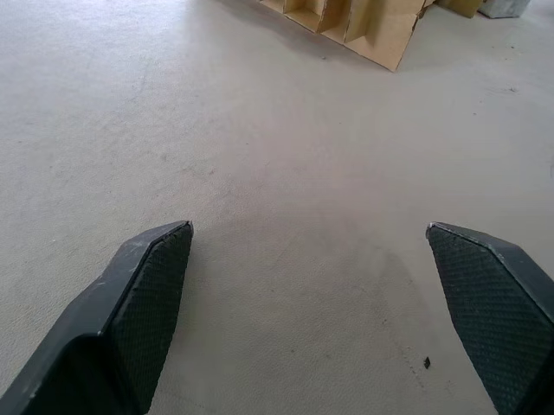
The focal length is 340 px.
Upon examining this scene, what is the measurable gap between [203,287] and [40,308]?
1.61 inches

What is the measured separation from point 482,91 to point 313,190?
0.139 m

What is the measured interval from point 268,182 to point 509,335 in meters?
0.082

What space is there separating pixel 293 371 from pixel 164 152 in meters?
0.084

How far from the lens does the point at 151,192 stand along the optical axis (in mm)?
112

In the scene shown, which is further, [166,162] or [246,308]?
[166,162]

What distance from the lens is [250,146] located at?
5.22 inches

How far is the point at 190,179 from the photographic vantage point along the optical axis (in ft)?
0.388

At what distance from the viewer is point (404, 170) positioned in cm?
13.7

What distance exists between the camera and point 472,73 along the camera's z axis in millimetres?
204

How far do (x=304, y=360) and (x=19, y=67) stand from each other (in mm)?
156

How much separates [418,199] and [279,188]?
0.053m

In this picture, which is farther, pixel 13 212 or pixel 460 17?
pixel 460 17

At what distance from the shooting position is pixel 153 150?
0.398 ft

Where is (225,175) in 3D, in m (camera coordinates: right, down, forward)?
(-0.018, -0.012, 0.122)

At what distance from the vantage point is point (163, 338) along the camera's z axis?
0.078 m

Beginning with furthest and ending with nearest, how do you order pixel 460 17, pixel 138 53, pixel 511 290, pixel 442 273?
pixel 460 17 → pixel 138 53 → pixel 442 273 → pixel 511 290

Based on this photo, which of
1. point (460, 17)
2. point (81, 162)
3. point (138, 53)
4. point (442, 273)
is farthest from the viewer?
point (460, 17)

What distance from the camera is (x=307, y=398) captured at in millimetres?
83

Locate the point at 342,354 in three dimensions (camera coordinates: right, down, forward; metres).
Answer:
(0.017, 0.039, 0.091)

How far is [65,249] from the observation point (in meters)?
0.095

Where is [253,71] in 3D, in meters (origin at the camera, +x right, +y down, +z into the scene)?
(-0.011, -0.067, 0.165)

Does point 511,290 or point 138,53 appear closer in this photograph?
point 511,290
